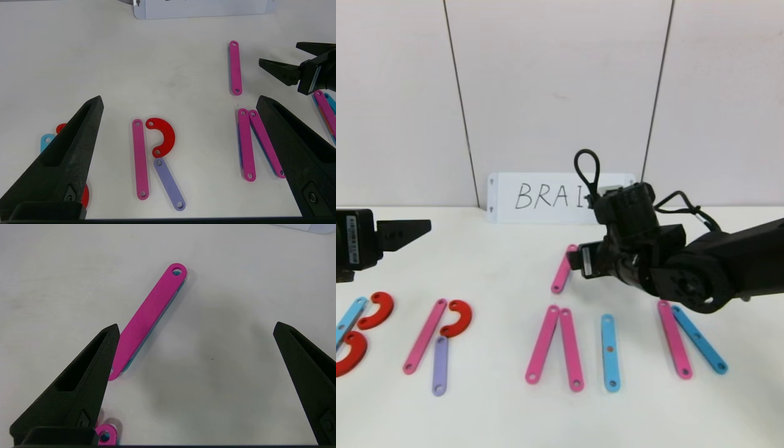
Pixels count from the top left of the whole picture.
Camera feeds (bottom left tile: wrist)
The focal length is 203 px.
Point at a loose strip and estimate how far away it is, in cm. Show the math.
Pixel: (150, 317)
Endpoints: (134, 315), (154, 328)
Span in the image = √((154 - 134)² + (328 - 315)²) = 24 px
Actual span ≈ 2.2 cm
Distance from the camera = focal length · actual span / span in the image = 203 · 2.2 / 24 = 18.6 cm
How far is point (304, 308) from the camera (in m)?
0.20
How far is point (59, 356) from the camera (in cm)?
19.1
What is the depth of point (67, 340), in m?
0.20
